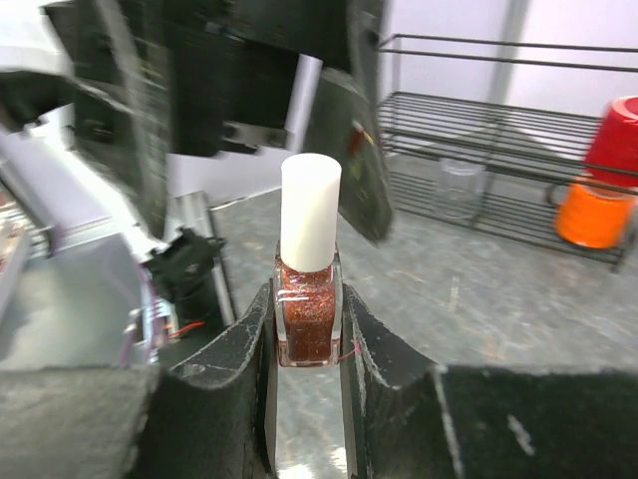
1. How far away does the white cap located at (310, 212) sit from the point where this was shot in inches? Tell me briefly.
Somewhere near 4.0 inches.
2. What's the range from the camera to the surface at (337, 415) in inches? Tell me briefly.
About 18.3 inches from the camera.
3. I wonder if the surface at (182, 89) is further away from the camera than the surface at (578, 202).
nope
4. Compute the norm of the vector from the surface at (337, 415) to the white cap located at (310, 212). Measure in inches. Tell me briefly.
16.7 inches
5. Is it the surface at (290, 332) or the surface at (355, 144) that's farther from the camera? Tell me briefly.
Looks like the surface at (355, 144).
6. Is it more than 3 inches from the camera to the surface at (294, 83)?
yep
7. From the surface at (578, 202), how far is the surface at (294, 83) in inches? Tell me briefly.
My estimate is 21.7 inches.
